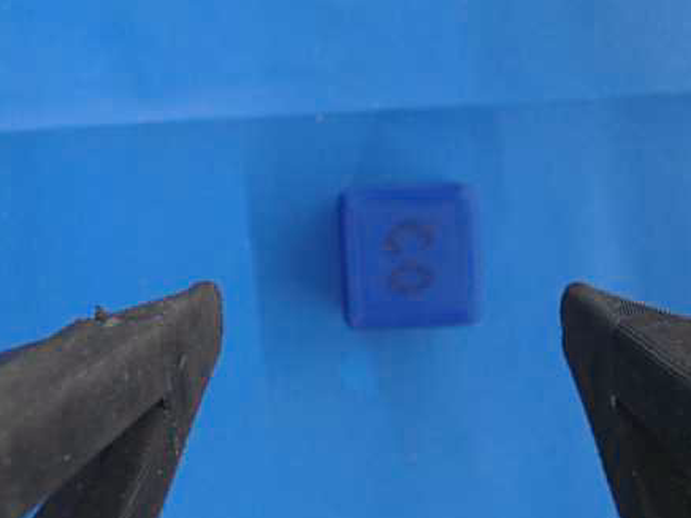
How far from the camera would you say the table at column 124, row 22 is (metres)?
Close to 0.319 metres.
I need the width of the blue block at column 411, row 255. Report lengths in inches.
It measures about 1.5 inches.
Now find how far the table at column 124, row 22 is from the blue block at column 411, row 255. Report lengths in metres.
Somewhere around 0.121 metres.
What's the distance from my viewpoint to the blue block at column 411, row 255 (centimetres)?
Around 28.5 centimetres.
